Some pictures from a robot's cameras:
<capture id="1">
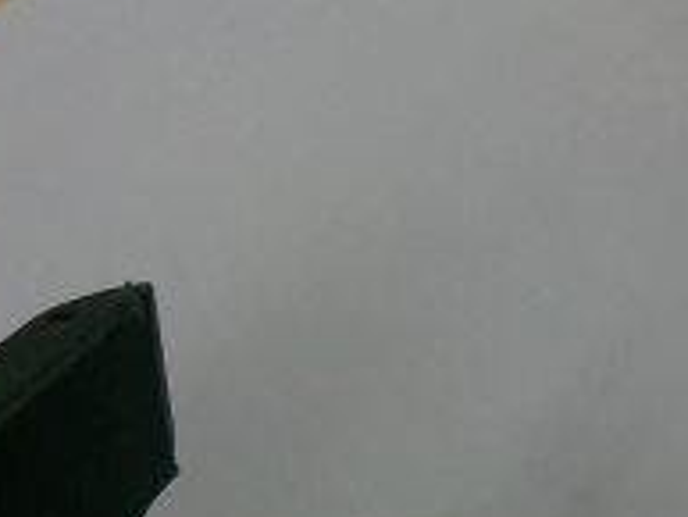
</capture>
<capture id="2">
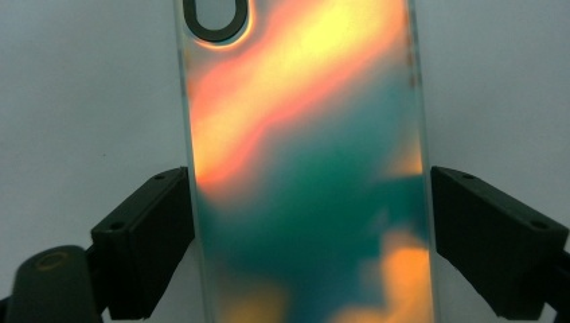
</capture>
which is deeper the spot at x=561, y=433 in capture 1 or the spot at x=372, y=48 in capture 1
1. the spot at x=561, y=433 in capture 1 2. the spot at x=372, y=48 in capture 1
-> 2. the spot at x=372, y=48 in capture 1
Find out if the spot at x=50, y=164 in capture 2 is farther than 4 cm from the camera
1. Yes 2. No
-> 1. Yes
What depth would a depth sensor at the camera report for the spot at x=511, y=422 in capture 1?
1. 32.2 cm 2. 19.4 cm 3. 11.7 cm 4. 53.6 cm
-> 2. 19.4 cm
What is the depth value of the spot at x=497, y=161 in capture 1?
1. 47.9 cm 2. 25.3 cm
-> 2. 25.3 cm
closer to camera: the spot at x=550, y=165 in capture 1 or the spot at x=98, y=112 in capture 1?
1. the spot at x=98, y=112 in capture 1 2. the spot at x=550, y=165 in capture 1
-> 2. the spot at x=550, y=165 in capture 1
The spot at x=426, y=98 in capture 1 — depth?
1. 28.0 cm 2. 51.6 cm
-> 1. 28.0 cm
